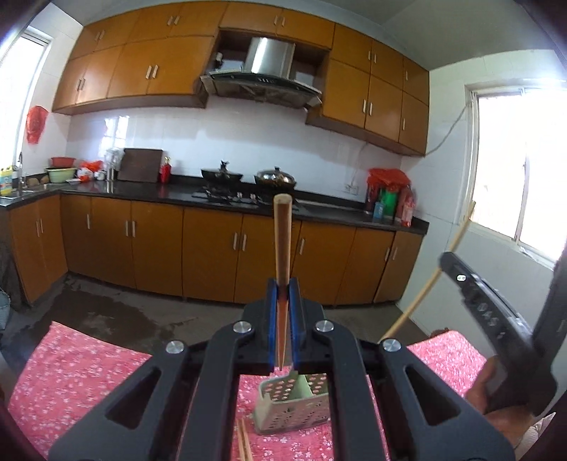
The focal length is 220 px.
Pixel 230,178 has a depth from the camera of 1.403 m.
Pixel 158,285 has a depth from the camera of 1.345 m.
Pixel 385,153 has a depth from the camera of 1.958 m.
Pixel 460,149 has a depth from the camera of 1.236 m.
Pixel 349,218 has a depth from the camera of 1.548 m.
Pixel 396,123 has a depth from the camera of 1.509 m.
